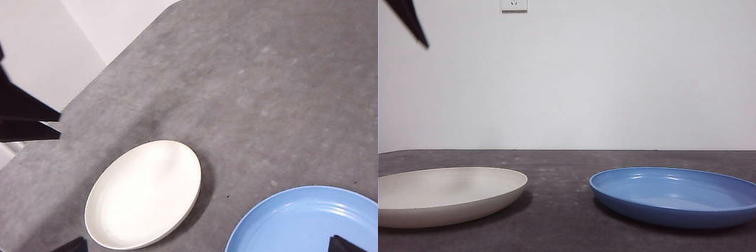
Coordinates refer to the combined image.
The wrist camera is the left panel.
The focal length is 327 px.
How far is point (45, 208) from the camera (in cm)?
60.5
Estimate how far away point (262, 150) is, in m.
0.495
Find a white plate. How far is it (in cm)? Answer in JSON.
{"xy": [145, 193], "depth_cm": 52.9}
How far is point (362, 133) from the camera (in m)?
0.447
